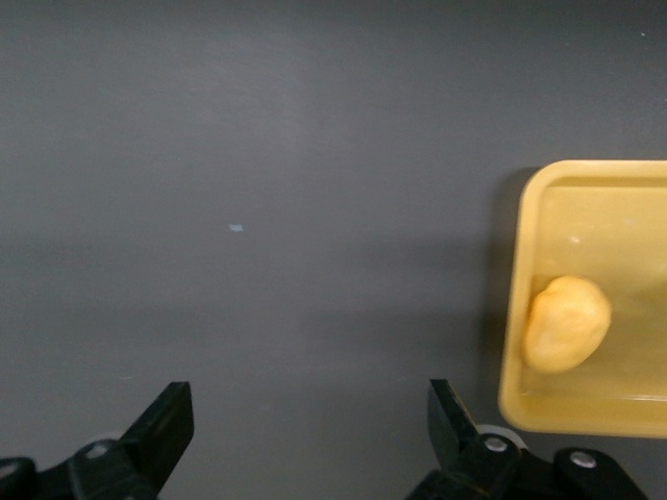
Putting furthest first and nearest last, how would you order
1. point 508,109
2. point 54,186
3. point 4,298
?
1. point 4,298
2. point 54,186
3. point 508,109

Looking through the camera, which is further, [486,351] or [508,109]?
[486,351]

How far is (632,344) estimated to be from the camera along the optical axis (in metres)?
0.396

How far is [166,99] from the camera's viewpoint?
15.04 inches

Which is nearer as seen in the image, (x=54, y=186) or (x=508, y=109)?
(x=508, y=109)

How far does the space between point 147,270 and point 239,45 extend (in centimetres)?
24.0

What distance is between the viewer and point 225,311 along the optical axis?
423 mm

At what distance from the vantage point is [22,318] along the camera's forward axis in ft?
1.451

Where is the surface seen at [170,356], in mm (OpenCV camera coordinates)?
(-182, 112, 439)

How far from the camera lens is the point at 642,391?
40.5cm

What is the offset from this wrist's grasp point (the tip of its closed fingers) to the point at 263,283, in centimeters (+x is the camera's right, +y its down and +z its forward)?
(-6.5, -3.2, 25.0)

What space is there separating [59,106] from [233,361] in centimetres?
30.8

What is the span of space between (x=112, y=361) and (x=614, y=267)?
1.737 ft

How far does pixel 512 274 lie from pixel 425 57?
219 millimetres

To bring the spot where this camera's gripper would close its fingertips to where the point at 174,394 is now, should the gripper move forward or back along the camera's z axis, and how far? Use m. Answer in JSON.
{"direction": "back", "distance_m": 0.027}

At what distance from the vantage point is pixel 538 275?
0.388m

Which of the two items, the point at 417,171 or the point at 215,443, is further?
the point at 215,443

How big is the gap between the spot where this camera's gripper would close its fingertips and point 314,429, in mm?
311

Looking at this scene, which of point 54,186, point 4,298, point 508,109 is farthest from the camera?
point 4,298

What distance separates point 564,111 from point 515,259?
0.140 meters

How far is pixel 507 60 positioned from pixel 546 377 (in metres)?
0.308

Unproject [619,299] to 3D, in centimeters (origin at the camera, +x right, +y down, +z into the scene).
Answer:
(27.4, 4.4, 38.8)

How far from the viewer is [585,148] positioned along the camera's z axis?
1.194 ft

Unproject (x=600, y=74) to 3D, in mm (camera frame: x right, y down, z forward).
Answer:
(231, -158, 350)

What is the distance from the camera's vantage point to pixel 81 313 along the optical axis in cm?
43.6

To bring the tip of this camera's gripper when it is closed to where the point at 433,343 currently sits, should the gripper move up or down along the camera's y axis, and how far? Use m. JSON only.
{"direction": "down", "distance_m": 0.029}

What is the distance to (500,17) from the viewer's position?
0.347 m
